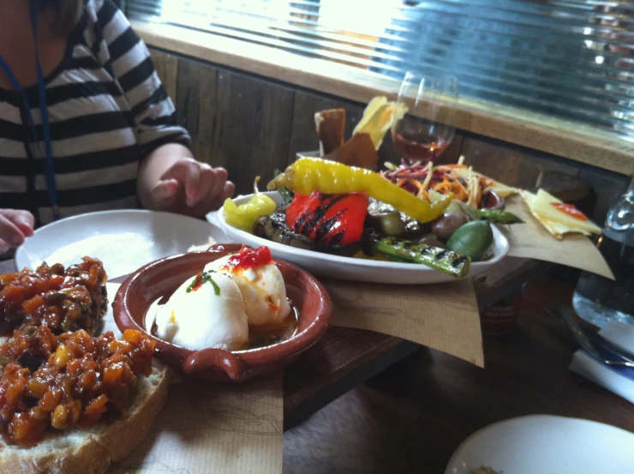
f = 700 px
Determine whether the grilled asparagus spear at (x=421, y=254) is narrower than 1 in. (Y/N) Y
How long is the yellow pepper at (x=355, y=183) physically? Give it in inches. A rough figure will do. Just the number. 5
Is it the grilled asparagus spear at (x=421, y=254) or the white cheese ball at (x=205, y=316) that's farther from the camera? grilled asparagus spear
